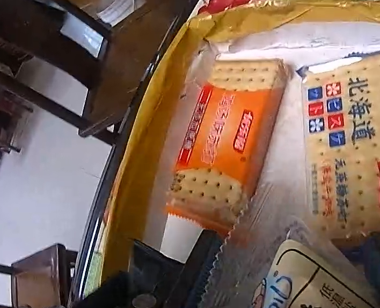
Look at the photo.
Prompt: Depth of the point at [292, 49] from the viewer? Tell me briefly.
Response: 0.212 metres.

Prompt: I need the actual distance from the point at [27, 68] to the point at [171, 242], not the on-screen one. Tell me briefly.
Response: ~3.997 metres

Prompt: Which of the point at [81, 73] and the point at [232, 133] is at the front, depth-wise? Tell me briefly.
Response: the point at [232, 133]

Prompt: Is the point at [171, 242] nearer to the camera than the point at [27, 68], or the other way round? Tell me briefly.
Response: The nearer one is the point at [171, 242].

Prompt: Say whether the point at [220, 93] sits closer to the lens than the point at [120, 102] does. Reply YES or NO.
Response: YES

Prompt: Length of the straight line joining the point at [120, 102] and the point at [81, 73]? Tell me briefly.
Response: Looks like 0.205 metres.

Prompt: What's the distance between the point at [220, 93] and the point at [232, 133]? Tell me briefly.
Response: I'd say 0.033 metres.

